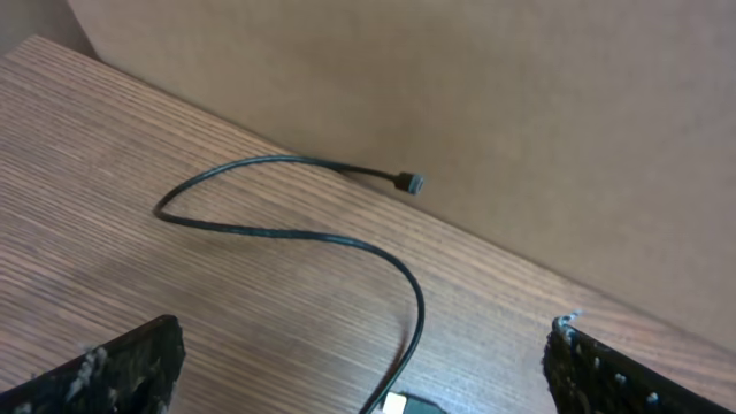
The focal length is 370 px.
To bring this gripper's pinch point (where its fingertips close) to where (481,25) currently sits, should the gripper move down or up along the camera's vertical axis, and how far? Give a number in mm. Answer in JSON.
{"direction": "up", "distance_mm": 115}

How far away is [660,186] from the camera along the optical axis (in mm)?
197

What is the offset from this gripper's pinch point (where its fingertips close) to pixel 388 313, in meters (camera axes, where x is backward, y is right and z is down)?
(-0.181, 0.015, 0.044)

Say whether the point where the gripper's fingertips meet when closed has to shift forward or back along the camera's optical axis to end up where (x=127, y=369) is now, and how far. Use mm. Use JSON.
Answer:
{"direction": "back", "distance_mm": 21}

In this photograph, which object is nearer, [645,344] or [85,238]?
[85,238]

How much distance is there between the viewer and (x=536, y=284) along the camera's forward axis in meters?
0.31

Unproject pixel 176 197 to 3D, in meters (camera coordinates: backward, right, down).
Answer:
(-0.285, -0.148, -0.008)

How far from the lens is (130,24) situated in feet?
0.87

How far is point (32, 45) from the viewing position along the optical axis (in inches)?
12.52

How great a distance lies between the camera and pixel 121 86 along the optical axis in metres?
0.32

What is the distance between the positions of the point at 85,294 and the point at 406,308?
22.0cm

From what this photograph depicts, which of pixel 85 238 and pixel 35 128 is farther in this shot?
pixel 35 128

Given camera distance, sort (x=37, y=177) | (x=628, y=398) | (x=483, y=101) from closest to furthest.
(x=628, y=398)
(x=483, y=101)
(x=37, y=177)

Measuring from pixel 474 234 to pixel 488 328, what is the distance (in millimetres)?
75

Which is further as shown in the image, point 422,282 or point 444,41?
point 422,282

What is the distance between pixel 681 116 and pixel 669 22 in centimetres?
4.7

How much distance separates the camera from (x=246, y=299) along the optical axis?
262 millimetres

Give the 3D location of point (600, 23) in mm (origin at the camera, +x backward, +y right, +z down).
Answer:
(-146, 91, -73)

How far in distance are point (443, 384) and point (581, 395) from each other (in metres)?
0.20

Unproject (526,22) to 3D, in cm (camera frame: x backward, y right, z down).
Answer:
(-15.7, 6.6, -7.9)

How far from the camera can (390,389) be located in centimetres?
25.4

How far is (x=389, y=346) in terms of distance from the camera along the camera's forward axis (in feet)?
0.87

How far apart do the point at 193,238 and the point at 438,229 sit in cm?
19.1

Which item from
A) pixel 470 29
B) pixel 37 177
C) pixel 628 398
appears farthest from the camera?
pixel 37 177

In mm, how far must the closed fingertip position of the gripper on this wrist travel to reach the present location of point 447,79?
149

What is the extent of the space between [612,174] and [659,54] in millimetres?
74

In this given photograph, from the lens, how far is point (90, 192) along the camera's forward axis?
0.27 m
